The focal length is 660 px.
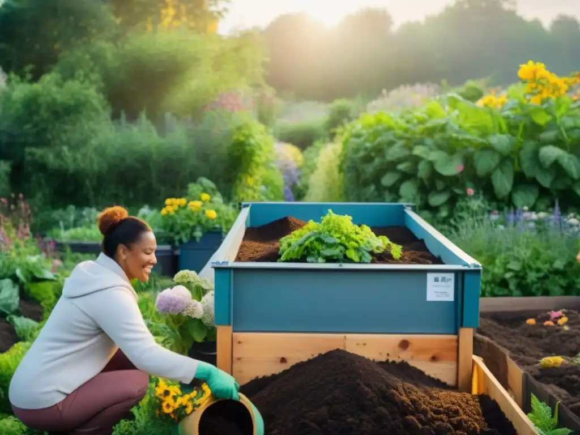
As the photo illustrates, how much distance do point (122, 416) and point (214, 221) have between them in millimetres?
4137

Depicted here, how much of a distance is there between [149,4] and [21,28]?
2.22 meters

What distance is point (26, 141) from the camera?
28.6ft

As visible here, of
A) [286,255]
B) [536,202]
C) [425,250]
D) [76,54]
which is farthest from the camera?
[76,54]

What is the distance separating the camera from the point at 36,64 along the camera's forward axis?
11.1m

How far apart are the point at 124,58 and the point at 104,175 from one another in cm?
227

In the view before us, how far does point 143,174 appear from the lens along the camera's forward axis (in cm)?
862

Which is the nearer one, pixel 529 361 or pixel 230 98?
pixel 529 361

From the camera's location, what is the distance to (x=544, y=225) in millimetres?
6012

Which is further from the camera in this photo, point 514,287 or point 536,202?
point 536,202

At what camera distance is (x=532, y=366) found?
137 inches

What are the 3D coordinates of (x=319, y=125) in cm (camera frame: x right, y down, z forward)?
(90, -277, 2000)

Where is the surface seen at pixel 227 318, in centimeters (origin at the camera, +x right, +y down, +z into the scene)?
(-29, 47, 306)

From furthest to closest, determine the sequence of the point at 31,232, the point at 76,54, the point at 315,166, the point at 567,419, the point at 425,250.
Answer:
1. the point at 315,166
2. the point at 76,54
3. the point at 31,232
4. the point at 425,250
5. the point at 567,419

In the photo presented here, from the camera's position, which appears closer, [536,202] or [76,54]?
[536,202]

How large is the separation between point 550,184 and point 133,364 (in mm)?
4932

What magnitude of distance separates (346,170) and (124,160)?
113 inches

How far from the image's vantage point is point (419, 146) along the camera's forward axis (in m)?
6.82

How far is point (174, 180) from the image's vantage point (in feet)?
28.4

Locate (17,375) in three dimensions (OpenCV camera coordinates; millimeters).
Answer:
(-1085, 629, 2646)

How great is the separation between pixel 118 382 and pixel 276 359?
75cm

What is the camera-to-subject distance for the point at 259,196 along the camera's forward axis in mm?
8969

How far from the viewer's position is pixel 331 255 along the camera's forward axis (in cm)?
338
